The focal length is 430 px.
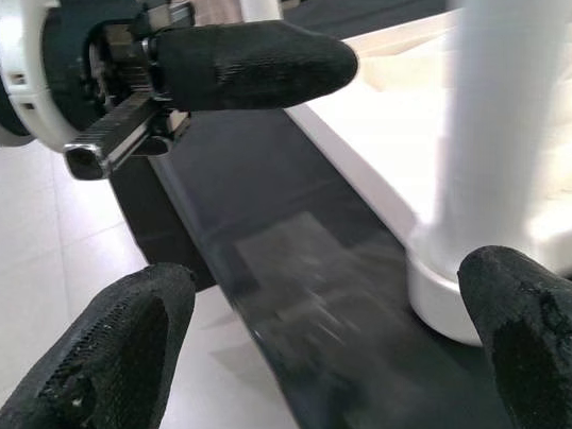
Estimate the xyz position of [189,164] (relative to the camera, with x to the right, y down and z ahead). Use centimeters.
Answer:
(-8.2, -4.3, 36.8)

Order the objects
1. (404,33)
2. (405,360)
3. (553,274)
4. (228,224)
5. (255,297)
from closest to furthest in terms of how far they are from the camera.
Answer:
1. (553,274)
2. (405,360)
3. (255,297)
4. (228,224)
5. (404,33)

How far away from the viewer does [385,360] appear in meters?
0.187

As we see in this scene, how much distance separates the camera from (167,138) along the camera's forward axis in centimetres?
17.3

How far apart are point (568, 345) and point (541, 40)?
0.281ft

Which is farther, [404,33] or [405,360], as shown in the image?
[404,33]

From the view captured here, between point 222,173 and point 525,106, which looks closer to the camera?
point 525,106

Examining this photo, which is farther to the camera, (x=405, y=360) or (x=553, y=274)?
(x=405, y=360)

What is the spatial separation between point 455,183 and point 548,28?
0.177 feet

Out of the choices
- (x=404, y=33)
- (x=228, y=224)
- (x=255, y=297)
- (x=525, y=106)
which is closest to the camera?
(x=525, y=106)

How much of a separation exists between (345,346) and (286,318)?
3.5 cm

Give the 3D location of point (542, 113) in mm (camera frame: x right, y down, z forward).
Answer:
(76, -30, 126)

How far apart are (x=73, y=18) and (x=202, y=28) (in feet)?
0.137

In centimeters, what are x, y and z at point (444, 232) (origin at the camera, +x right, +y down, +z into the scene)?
(6.1, 0.7, 16.3)

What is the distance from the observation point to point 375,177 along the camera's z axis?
257 mm

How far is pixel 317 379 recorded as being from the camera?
0.606 ft

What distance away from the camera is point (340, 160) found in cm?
31.1

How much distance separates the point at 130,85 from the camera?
0.531ft

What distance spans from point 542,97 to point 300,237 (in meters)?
0.165

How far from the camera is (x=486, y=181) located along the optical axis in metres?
0.140

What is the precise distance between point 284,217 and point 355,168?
0.057m

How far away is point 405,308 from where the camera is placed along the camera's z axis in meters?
0.207

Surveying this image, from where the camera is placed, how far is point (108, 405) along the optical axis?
0.066 metres
